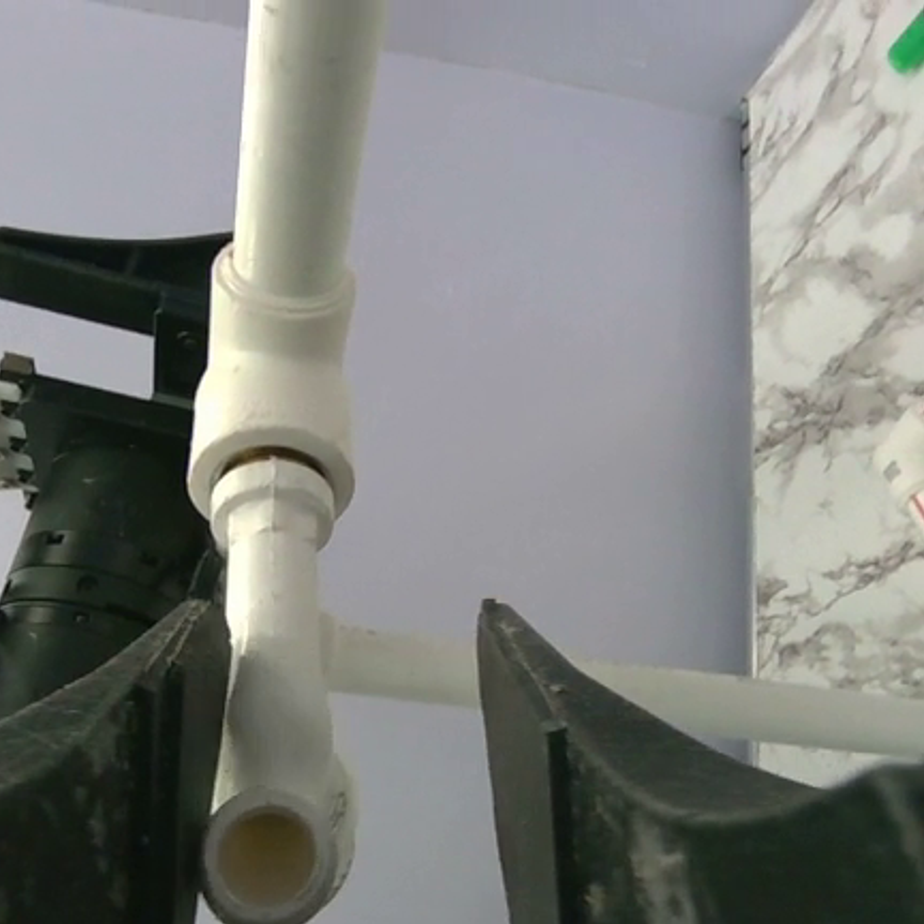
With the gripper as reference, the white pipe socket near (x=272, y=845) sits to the left.
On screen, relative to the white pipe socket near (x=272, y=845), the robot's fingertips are higher.
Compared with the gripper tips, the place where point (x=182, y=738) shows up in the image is lower.
